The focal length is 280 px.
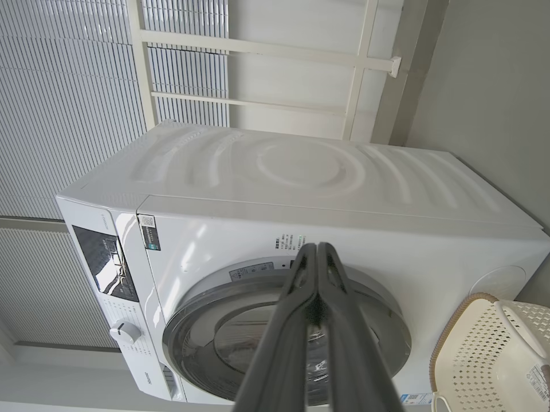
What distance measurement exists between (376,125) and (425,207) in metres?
0.776

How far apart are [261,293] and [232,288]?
43 millimetres

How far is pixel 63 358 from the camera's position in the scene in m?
1.900

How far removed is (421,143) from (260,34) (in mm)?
697

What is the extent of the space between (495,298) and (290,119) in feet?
3.167

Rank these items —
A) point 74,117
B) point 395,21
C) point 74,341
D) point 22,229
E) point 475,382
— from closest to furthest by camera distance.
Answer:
1. point 475,382
2. point 395,21
3. point 74,117
4. point 22,229
5. point 74,341

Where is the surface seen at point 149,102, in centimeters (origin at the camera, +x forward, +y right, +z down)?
(109.0, -46.3, -38.5)

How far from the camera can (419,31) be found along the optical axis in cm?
82.7

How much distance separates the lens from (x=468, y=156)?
26.00 inches

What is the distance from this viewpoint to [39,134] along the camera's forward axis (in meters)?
1.262

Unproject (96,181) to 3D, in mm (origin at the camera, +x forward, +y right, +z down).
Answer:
(481, -287, -39)

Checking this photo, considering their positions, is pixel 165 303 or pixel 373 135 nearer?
pixel 165 303

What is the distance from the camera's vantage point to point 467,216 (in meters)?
0.436

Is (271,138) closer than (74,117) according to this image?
Yes

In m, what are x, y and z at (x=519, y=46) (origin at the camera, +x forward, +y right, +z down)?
(0.501, 0.495, -0.327)

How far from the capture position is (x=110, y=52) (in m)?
1.081

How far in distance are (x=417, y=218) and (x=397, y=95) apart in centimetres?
70.0

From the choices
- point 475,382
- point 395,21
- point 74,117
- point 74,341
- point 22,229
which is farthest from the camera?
point 74,341

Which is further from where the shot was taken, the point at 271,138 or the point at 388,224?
the point at 271,138

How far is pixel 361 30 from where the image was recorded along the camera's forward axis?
3.195 feet

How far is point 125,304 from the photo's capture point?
0.548m

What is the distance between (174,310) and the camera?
1.741ft

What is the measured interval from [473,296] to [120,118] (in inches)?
52.82
